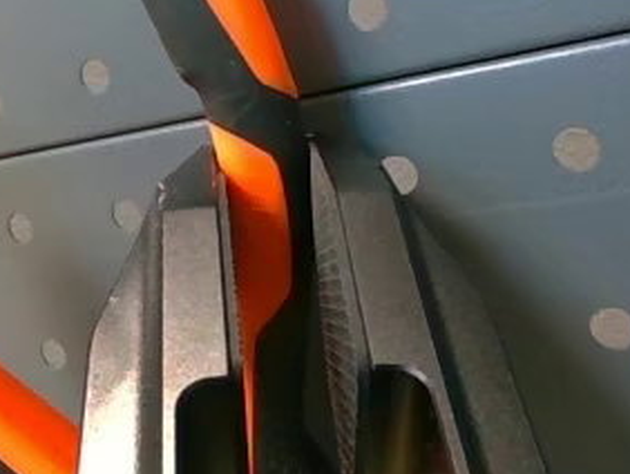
1. Okay, point (296, 452) versus point (52, 352): which one's closer to the camera? Answer in a sentence.
Point (296, 452) is closer to the camera.
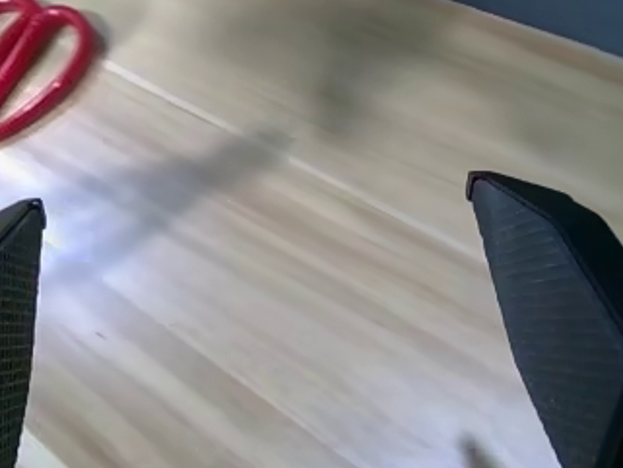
2. Okay, point (540, 340) versus the red-handled scissors near (2, 72): which one's closer to the camera? Answer in a sentence.
Point (540, 340) is closer to the camera.
